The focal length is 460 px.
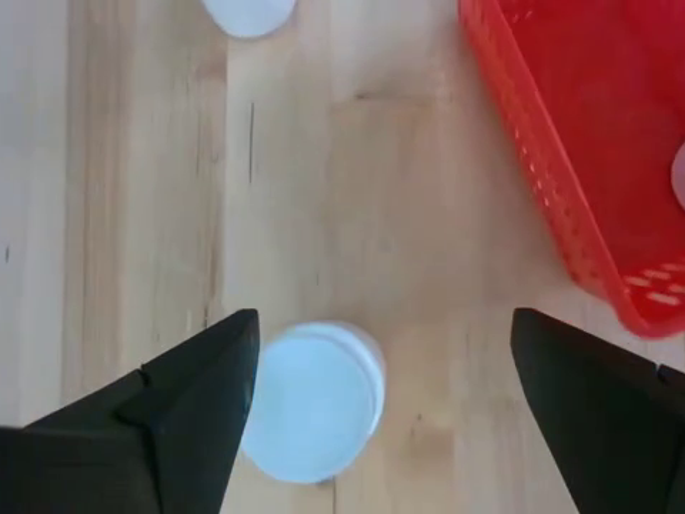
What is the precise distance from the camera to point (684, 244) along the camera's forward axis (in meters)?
0.17

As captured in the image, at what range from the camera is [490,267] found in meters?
0.18

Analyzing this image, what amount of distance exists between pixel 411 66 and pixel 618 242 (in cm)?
10.9

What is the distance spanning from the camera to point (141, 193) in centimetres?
20.2

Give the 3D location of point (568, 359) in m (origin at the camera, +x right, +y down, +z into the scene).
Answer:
(0.041, 0.019, 0.084)

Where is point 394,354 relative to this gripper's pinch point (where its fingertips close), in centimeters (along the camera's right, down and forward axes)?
(0.7, 2.0, 7.2)

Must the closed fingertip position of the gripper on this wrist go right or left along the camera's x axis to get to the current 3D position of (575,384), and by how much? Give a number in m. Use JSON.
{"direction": "right", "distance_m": 0.029}

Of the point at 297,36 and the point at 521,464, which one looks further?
the point at 297,36

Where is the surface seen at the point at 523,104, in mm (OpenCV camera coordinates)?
(58, -49, 147)

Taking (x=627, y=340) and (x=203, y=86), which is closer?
(x=627, y=340)

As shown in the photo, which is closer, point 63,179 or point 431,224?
point 431,224

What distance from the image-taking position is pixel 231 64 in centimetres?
20.4

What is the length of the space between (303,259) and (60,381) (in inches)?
4.50

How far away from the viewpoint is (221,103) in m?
0.20

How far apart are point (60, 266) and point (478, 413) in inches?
7.24

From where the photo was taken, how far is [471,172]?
18.6 cm

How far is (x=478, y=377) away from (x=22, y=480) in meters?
0.16

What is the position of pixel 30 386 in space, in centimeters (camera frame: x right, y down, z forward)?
(-13.1, 5.4, 19.7)

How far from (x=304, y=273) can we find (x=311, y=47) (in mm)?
98

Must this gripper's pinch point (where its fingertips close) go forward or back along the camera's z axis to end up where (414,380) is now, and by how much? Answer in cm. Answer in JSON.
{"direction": "forward", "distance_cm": 7.0}

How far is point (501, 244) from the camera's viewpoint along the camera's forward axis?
0.595 feet

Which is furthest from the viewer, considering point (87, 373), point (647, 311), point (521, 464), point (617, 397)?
point (87, 373)

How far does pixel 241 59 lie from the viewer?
20.4 centimetres

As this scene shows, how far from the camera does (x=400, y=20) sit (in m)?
0.20

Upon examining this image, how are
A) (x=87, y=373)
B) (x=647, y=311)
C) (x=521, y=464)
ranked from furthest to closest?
(x=87, y=373)
(x=521, y=464)
(x=647, y=311)

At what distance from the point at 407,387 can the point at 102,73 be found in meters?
0.19

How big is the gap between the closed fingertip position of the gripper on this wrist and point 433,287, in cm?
7.7
